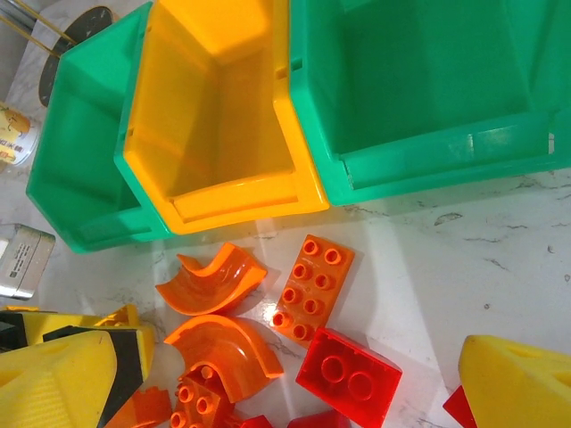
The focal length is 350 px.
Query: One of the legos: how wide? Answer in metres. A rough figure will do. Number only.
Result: 0.03
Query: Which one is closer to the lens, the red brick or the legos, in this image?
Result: red brick
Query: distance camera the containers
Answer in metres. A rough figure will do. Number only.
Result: 0.22
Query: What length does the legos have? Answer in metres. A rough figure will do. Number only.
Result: 0.06
